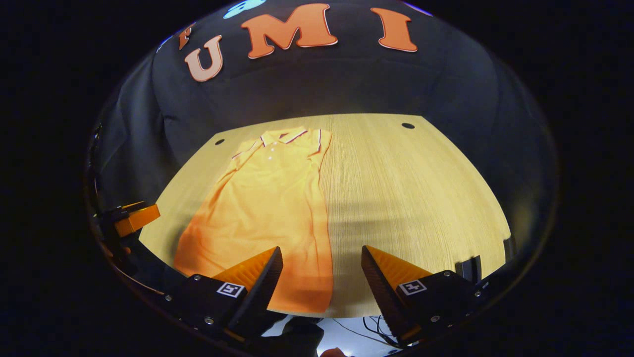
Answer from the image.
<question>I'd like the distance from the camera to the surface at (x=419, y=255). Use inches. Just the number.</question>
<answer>7.4</answer>
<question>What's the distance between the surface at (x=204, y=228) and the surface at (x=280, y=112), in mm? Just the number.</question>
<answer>621</answer>
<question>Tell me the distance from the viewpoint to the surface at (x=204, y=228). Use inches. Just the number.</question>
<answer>10.6</answer>
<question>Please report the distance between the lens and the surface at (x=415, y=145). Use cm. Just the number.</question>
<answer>40.3</answer>
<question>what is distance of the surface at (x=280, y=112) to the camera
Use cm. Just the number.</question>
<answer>65.5</answer>
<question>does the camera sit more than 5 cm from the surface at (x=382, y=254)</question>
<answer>yes</answer>
